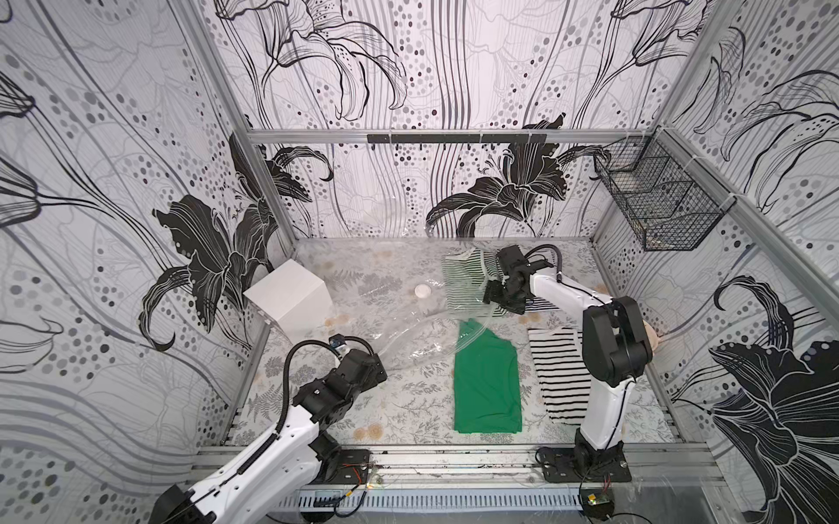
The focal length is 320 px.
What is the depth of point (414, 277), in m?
1.122
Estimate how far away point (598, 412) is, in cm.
60.5
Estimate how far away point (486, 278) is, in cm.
108.8
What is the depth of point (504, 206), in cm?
116.6
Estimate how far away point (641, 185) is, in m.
0.957
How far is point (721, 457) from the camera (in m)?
0.738
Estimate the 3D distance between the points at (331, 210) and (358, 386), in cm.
72.7
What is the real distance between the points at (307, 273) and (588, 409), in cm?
79.4
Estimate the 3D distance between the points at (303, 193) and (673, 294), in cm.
118.5
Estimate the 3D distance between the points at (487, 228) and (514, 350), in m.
0.514
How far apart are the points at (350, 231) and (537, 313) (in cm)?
74.8
